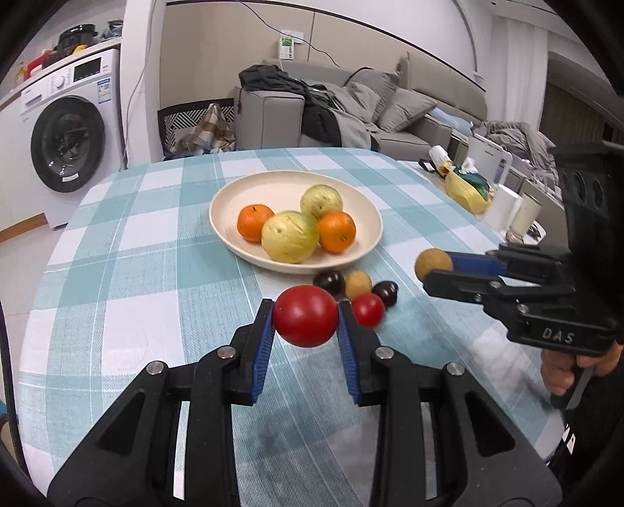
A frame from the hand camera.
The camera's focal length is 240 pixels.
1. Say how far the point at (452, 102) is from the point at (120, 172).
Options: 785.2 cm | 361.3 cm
361.3 cm
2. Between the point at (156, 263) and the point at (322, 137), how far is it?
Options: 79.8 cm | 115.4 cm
115.4 cm
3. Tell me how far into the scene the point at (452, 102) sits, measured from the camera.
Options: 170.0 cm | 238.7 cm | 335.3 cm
238.7 cm
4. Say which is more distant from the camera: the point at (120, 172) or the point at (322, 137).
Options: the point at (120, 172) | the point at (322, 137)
the point at (322, 137)
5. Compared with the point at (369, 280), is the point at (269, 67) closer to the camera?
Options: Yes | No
No
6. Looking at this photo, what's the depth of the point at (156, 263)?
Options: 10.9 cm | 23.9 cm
23.9 cm
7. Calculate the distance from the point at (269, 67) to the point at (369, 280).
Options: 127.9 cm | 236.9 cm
127.9 cm
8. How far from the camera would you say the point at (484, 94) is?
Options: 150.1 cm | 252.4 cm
252.4 cm
